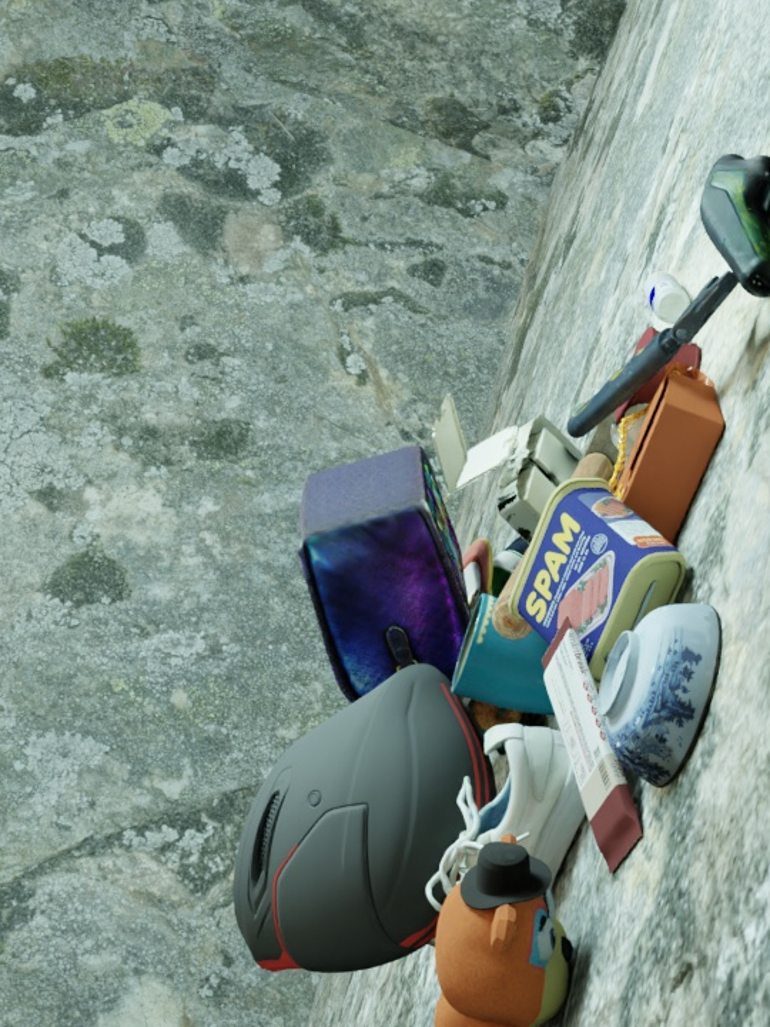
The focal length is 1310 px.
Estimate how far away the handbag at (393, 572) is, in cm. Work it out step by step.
Edges: (387, 452), (450, 680)
Actual span ≈ 21.3 cm
Span in pixels = √((450 - 387)² + (680 - 452)²) = 237 px
Distance = focal length · actual span / span in pixels = 1310 · 21.3 / 237 = 117.7 cm
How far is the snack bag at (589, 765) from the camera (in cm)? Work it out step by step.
Edges: (554, 638), (626, 856)
Actual span ≈ 14.6 cm
Span in pixels = √((626 - 554)² + (856 - 638)²) = 230 px
Distance = focal length · actual span / span in pixels = 1310 · 14.6 / 230 = 83.2 cm
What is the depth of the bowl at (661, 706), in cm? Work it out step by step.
Edges: (703, 603), (643, 781)
Actual span ≈ 11.2 cm
Span in pixels = √((703 - 643)² + (781 - 603)²) = 188 px
Distance = focal length · actual span / span in pixels = 1310 · 11.2 / 188 = 78.0 cm
